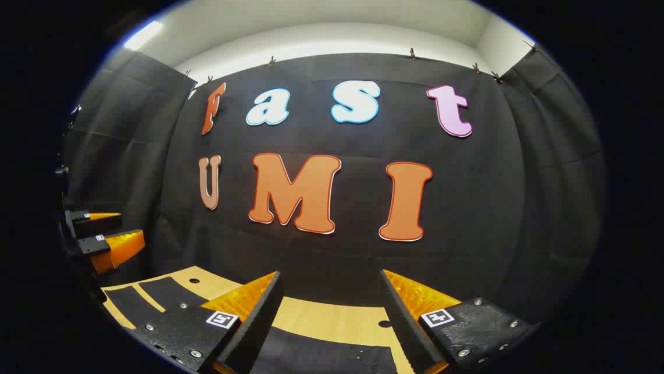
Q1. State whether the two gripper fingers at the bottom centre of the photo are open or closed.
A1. Open

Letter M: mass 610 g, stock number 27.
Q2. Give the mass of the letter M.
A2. 610 g

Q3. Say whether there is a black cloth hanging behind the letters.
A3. Yes, a black cloth hangs behind the letters.

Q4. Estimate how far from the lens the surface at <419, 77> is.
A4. Around 57.8 cm.

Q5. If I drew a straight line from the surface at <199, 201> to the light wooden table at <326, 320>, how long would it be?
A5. Around 81.4 cm.

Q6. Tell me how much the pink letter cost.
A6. Can't tell from the photo

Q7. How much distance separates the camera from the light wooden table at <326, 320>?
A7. Around 50.2 cm.

